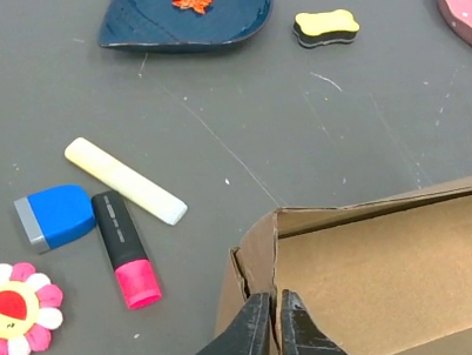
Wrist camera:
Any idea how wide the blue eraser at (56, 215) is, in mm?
52 mm, roughly.
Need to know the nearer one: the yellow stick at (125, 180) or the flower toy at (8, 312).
The flower toy, by the look of it.
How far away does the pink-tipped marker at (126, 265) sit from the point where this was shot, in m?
Roughly 0.350 m.
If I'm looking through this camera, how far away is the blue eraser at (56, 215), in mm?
Roughly 356 mm from the viewpoint.
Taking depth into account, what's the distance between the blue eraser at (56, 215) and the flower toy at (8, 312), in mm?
I'd say 81 mm.
